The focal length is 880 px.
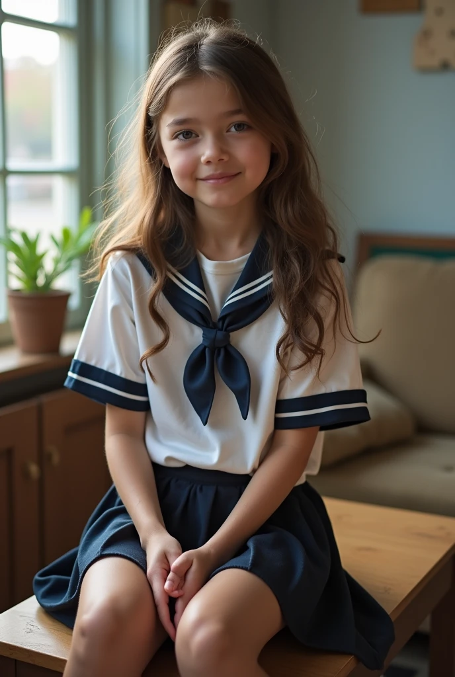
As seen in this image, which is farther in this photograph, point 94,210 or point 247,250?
point 94,210

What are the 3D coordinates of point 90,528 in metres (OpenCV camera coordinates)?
(-0.21, 0.30, 1.37)

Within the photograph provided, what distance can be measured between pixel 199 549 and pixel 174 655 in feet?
0.48

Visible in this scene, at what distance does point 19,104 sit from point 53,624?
4.91ft

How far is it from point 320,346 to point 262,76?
1.39 ft

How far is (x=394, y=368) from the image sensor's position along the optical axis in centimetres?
267

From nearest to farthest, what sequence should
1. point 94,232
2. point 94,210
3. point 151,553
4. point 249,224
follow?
point 151,553
point 249,224
point 94,232
point 94,210

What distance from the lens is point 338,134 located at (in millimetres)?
3188

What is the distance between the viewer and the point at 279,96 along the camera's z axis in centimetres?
137

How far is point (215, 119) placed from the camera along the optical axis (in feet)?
4.31

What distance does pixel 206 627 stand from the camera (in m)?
1.10

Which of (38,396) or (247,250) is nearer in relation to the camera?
(247,250)

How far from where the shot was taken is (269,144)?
1.38 metres

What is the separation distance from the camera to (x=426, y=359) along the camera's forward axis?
104 inches

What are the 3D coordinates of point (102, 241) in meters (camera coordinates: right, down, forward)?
(-0.31, -0.24, 2.20)

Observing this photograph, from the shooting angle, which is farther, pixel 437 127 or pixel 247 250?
pixel 437 127

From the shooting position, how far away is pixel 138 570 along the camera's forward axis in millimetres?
1226

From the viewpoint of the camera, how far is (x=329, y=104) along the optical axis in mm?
3188

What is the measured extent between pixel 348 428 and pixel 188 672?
1.24 metres

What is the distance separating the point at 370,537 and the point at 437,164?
173 centimetres

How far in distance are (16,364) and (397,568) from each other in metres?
0.98

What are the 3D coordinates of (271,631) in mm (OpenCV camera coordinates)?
(60, 398, 1190)

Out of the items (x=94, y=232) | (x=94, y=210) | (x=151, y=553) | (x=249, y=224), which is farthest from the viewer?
(x=94, y=210)
